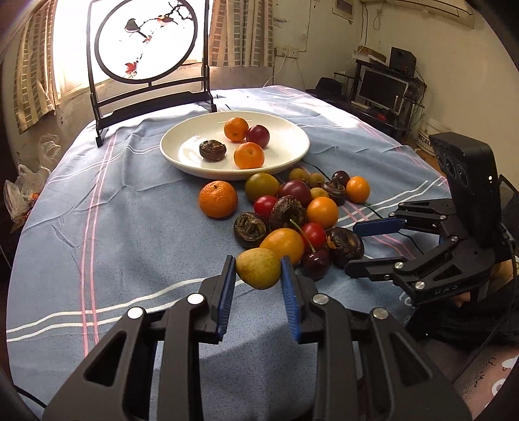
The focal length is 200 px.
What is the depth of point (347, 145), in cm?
39.7
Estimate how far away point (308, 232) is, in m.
0.186
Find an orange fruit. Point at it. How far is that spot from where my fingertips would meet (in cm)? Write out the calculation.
Where the fingertips would meet: at (256, 264), depth ≈ 13.1 cm
Orange fruit: at (217, 198), depth ≈ 20.9 cm
Forward = object depth - fingertip depth = 20.9 - 13.1 = 7.8 cm
Right of the fingertips ≈ -4.2 cm
Down from the fingertips ≈ -5.0 cm
Straight-line distance = √(forward² + right² + down²) = √(7.8² + (-4.2)² + (-5.0)²) = 10.2 cm
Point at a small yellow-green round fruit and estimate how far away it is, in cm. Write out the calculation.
Location: (258, 266)
Opposite edges: (258, 248), (258, 289)
Size in the image = 289 - 248 = 41 px
Real size ≈ 2.4 cm
Distance = focal length · real size / size in the image = 200 · 2.4 / 41 = 11.7 cm
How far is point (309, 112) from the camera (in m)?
0.551
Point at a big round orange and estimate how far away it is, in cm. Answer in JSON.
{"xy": [321, 211], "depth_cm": 20.1}
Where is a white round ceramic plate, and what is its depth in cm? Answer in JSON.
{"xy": [289, 143], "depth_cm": 35.0}
